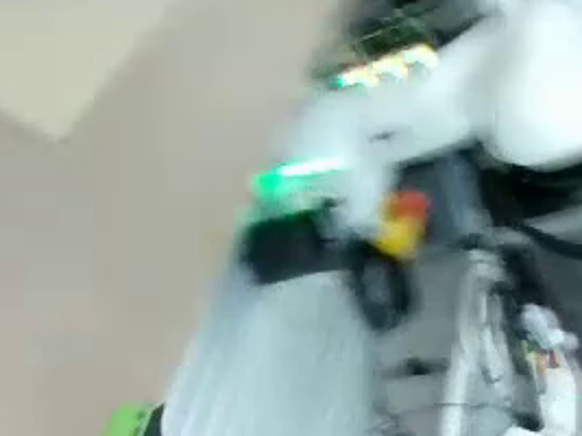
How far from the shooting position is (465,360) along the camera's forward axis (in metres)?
1.149

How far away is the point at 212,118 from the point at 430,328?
72.6cm

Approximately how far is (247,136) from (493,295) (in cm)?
68.2

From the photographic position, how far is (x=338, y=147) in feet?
3.194

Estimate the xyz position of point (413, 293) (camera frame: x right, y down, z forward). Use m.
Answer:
(0.191, 0.118, 1.226)

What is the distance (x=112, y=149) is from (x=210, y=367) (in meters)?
0.341

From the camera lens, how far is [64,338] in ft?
1.678

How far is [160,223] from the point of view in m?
0.615

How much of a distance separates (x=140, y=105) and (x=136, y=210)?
3.48 inches

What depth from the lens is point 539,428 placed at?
126.0 centimetres

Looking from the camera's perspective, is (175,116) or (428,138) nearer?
(175,116)

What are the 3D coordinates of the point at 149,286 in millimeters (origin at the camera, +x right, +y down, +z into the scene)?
(-108, 52, 592)

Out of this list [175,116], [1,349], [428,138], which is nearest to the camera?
[1,349]

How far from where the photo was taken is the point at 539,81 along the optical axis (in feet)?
2.668

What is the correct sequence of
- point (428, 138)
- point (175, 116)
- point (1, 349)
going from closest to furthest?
point (1, 349) < point (175, 116) < point (428, 138)

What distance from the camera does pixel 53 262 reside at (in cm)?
51.9

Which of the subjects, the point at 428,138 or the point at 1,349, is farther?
the point at 428,138

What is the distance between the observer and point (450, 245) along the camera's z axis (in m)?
1.286

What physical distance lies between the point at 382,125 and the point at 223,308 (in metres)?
0.289

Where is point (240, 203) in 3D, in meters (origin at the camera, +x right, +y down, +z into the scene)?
(-0.045, -0.013, 0.710)

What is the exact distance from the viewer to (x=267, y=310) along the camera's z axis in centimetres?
95.9

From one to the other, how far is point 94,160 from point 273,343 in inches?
17.72
